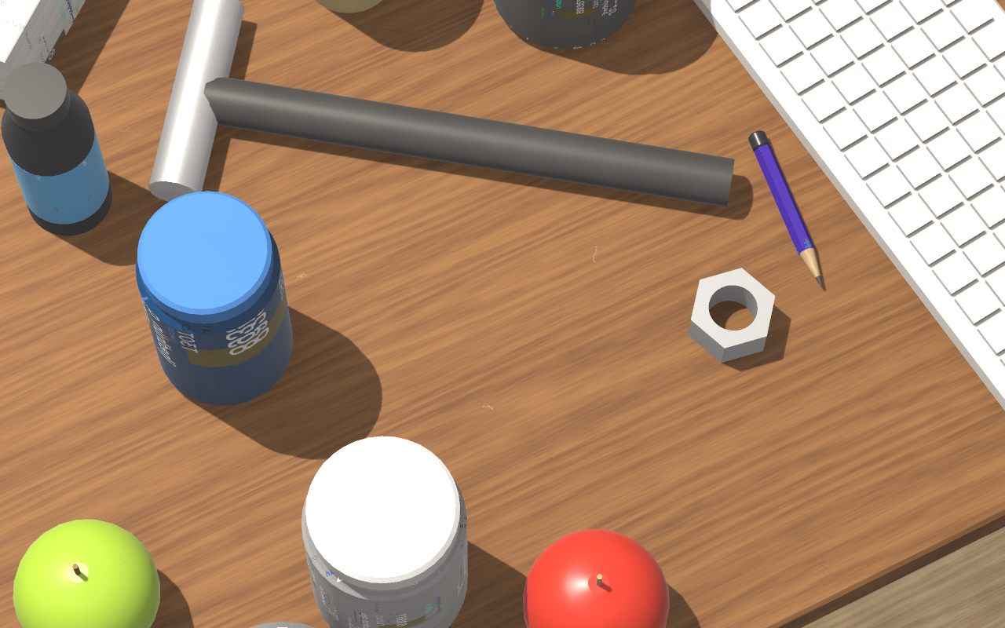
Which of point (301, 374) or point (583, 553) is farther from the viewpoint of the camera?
point (301, 374)

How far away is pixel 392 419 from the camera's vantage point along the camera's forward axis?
1392 mm

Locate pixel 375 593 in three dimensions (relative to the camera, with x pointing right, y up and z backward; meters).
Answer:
(-0.057, -0.125, -1.256)

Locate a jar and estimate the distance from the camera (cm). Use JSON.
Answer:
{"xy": [214, 297], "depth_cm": 128.4}

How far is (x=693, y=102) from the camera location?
57.43 inches

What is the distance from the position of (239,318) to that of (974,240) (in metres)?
0.38

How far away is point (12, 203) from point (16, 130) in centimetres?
10.3

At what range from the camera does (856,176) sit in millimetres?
1428

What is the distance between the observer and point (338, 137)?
4.694ft

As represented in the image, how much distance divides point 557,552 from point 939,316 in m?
0.24

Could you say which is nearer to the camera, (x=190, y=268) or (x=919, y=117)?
(x=190, y=268)

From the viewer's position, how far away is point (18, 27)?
140.6cm

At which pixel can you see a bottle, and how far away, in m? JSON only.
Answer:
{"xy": [54, 151], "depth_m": 1.343}

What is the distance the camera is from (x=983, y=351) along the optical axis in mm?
1393

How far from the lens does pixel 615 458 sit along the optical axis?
138.5 cm

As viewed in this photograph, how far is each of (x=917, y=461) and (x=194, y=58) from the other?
1.377ft

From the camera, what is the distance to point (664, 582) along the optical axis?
4.312ft

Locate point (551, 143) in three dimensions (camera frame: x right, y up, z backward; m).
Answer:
(0.025, 0.087, -1.421)
